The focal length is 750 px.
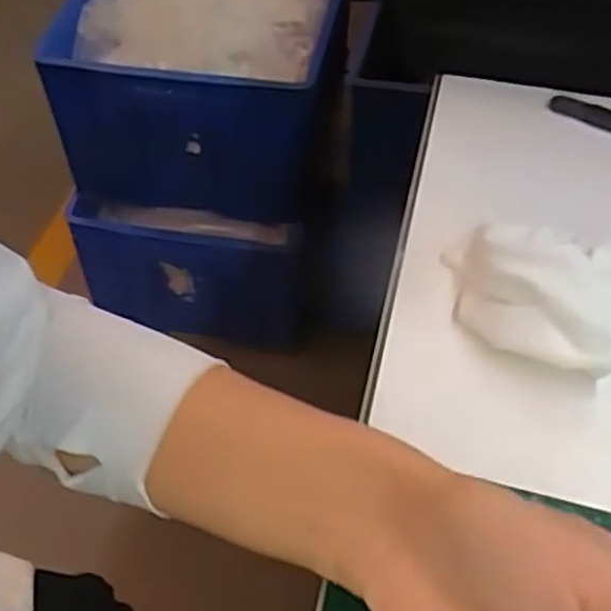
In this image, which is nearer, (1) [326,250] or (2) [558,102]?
(2) [558,102]

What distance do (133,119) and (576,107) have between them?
27.80 inches

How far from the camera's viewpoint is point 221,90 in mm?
973

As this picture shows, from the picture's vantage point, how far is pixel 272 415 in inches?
11.75

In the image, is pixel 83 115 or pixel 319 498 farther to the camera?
pixel 83 115

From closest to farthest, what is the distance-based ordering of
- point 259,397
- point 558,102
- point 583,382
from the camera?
point 259,397, point 583,382, point 558,102

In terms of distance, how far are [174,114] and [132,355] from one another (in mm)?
759

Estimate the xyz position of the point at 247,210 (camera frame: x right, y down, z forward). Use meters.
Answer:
(-0.095, -0.152, 1.160)

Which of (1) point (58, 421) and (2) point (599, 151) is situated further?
(2) point (599, 151)

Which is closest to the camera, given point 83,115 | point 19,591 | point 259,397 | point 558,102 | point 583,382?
point 259,397

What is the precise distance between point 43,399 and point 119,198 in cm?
90.3

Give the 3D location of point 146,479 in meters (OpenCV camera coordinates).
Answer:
(-0.064, 0.069, 0.296)

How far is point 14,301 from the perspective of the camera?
11.66 inches

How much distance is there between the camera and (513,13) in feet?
1.498

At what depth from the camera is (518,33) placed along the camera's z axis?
46.7 cm

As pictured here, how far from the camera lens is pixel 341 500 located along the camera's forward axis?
0.881ft

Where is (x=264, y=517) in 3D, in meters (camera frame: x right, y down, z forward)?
(-0.016, 0.077, 0.279)

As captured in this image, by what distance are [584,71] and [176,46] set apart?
786 mm

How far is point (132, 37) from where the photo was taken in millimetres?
1132

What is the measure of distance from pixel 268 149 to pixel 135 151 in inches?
8.10

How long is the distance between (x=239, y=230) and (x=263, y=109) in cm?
23.8

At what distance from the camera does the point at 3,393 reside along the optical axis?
0.300m

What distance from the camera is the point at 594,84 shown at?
0.489 metres
